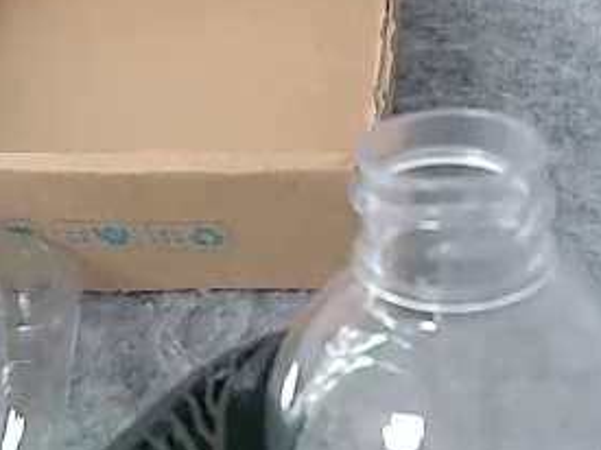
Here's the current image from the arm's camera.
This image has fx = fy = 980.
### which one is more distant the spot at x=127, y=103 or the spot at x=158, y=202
The spot at x=127, y=103

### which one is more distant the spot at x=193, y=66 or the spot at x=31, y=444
The spot at x=193, y=66

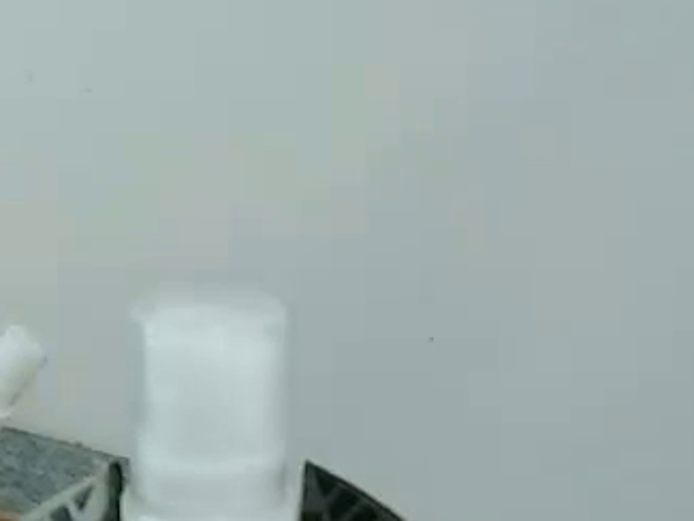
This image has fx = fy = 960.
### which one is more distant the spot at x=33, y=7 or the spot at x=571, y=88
The spot at x=571, y=88

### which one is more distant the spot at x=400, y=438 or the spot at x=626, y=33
The spot at x=400, y=438

